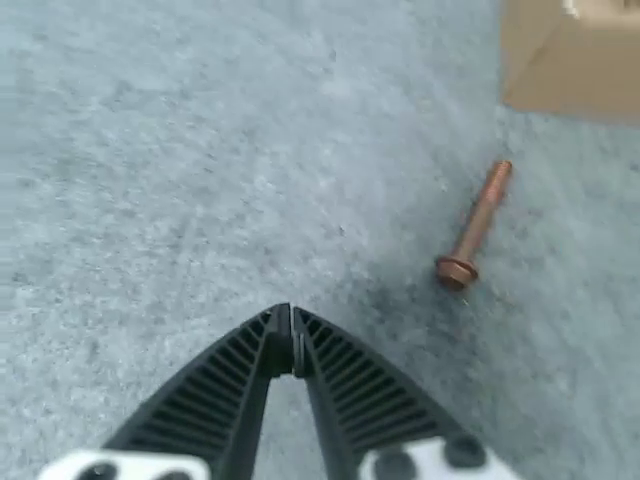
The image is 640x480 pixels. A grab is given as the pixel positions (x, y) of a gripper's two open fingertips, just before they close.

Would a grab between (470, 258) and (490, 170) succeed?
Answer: No

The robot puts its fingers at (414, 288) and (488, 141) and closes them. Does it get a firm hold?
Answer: No

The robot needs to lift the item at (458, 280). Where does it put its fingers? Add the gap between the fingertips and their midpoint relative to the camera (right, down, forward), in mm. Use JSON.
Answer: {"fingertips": [[445, 208], [508, 237]], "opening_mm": 33, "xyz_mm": [78, -9, 224]}

